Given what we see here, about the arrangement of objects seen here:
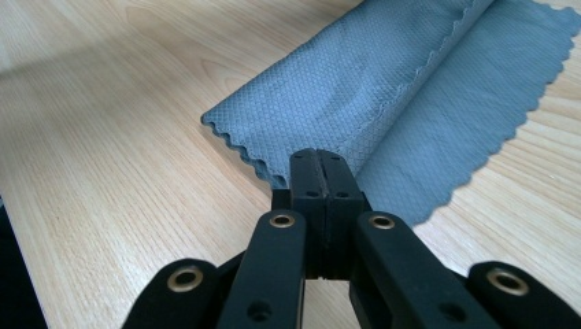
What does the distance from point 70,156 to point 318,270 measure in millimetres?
164

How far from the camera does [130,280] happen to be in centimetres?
12.6

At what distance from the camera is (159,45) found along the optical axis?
228mm

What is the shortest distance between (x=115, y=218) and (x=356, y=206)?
4.82 inches

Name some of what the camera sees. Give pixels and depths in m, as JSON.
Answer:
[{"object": "cloth", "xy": [382, 88], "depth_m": 0.175}]

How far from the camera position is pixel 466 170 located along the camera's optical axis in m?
0.140

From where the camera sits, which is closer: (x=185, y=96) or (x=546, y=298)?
(x=546, y=298)

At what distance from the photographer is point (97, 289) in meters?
0.125

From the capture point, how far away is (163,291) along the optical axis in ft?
0.181

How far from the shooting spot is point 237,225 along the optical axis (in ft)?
0.447

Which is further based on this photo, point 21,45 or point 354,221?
point 21,45

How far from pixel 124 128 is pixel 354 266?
0.534 feet

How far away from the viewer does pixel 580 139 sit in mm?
146

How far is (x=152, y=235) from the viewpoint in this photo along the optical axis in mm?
137

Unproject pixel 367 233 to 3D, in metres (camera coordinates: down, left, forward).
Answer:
(0.016, -0.018, 0.069)

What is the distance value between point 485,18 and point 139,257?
0.869ft

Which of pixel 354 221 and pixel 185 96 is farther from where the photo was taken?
pixel 185 96

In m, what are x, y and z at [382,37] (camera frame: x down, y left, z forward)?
(-0.088, -0.064, 0.203)
